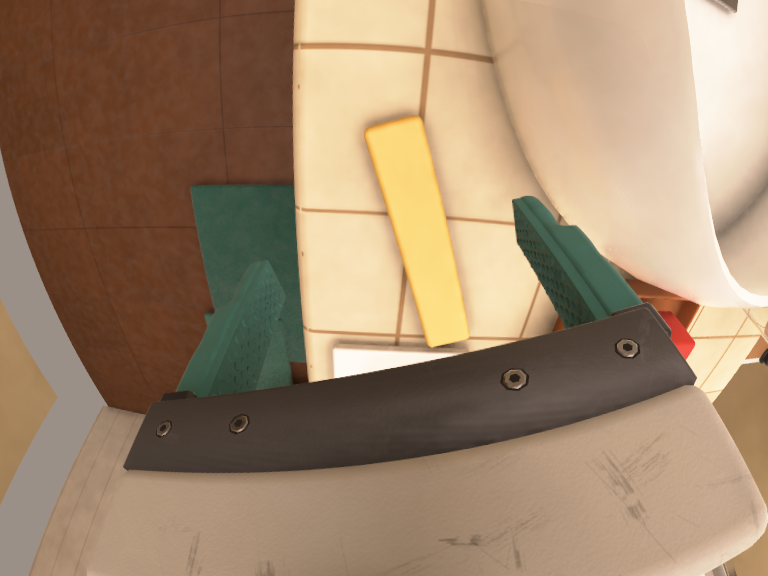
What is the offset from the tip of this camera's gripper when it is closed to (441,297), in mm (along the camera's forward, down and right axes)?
(155, 23, 44)

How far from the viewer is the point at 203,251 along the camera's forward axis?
4.226 feet

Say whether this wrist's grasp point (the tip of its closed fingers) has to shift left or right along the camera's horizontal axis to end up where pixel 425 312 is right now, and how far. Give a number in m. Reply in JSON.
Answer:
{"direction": "right", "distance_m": 0.032}

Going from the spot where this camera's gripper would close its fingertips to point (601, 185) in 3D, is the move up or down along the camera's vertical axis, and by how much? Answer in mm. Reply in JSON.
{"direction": "up", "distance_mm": 38}

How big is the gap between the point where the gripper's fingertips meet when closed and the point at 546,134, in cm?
12.3

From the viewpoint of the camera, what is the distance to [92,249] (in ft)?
4.25

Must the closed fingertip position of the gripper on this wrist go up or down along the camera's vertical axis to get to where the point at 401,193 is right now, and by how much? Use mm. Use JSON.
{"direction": "up", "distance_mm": 49}

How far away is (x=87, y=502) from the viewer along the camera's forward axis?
1397 millimetres

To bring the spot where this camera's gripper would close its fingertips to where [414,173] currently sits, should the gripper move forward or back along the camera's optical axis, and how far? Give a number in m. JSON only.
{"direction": "forward", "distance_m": 0.095}

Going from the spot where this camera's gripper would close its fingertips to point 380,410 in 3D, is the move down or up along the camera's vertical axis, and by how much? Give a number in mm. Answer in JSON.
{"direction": "down", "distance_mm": 36}

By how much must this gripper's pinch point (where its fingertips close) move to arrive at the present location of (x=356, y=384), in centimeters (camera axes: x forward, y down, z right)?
(-8.5, 3.3, -0.8)

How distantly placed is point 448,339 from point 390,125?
0.624 feet

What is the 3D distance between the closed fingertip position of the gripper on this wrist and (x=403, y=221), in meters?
0.12

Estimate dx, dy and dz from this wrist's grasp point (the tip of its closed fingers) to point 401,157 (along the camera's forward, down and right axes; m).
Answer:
(0.089, -0.071, 0.009)

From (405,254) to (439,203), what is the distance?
47 mm

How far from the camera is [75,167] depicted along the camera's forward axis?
3.552 ft

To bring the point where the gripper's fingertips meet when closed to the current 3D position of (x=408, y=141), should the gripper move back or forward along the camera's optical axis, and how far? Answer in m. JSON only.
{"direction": "forward", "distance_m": 0.083}

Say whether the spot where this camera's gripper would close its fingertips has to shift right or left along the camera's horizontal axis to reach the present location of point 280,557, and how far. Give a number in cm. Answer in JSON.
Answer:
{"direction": "left", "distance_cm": 1.7}

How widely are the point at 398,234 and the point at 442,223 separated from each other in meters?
0.03

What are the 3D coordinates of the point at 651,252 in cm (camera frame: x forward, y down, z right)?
(17.1, -1.9, 14.6)
